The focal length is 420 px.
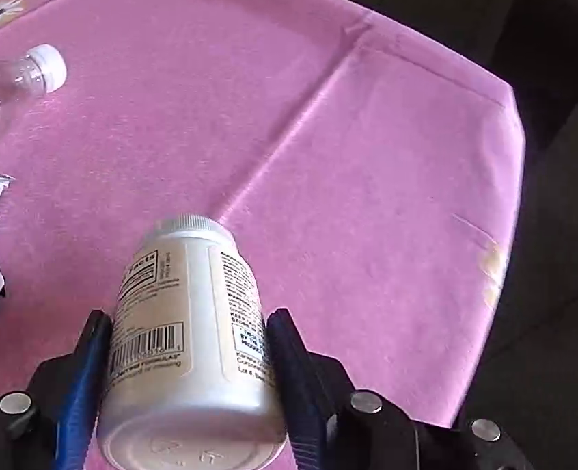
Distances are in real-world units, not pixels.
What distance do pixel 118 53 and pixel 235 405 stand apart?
278 mm

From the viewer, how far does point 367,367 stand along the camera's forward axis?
18.4cm

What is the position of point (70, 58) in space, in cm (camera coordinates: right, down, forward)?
(-15.5, -13.2, 25.9)

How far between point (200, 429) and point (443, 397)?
0.469 feet

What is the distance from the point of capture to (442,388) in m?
0.187

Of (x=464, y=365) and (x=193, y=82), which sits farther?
(x=193, y=82)

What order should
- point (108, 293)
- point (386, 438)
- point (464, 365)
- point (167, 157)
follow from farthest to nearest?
point (167, 157)
point (464, 365)
point (108, 293)
point (386, 438)

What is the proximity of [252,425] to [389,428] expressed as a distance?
0.101 ft

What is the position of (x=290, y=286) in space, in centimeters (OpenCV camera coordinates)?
(0.1, 2.4, 19.8)

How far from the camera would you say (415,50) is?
1.102 feet

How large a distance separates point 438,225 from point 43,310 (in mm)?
219

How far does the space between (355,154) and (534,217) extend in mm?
834

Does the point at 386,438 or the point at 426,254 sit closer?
the point at 386,438

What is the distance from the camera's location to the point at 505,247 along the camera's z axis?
0.822ft

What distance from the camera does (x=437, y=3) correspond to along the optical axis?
145.0 cm

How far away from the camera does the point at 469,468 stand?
0.067 meters

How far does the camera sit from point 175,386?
0.081 metres

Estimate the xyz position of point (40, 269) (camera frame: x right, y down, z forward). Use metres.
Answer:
(-0.112, 0.017, 0.168)

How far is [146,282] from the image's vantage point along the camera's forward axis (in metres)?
0.103

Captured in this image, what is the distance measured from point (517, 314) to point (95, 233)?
2.995 feet

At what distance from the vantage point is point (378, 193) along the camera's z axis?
0.246m

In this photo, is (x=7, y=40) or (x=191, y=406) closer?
(x=191, y=406)

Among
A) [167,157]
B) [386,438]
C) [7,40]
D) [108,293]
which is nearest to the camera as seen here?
[386,438]
